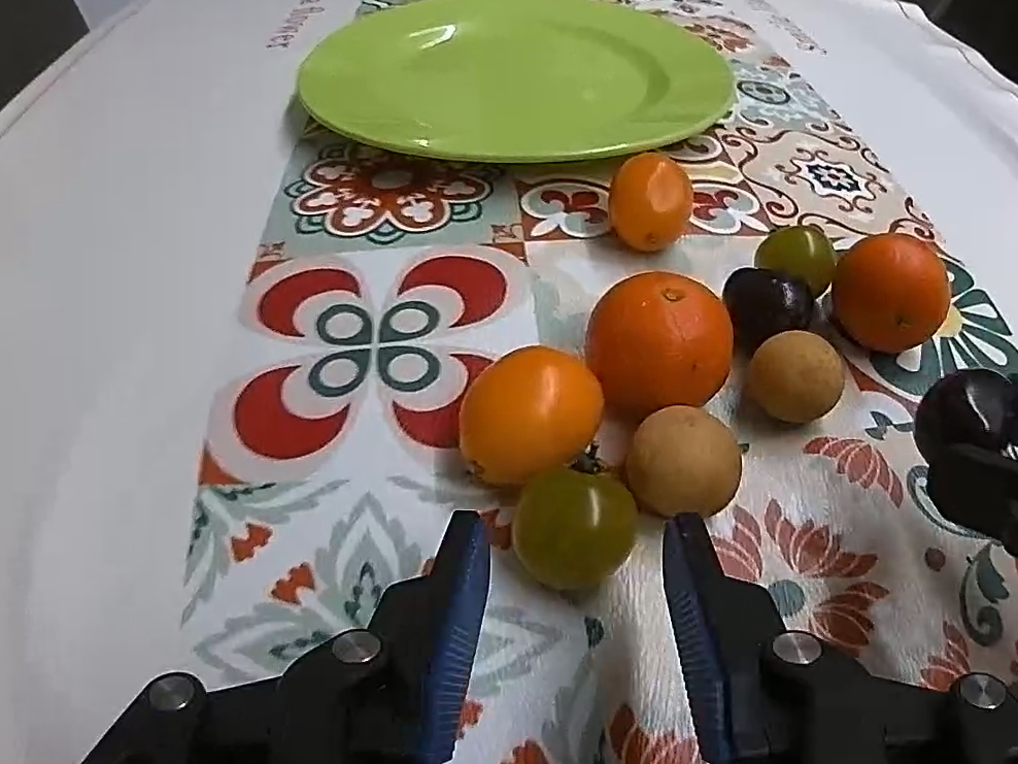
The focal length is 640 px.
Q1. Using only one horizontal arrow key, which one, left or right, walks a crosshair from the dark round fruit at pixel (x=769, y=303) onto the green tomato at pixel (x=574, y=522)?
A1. left

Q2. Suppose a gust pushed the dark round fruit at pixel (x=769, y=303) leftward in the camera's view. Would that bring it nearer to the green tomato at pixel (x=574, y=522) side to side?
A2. yes

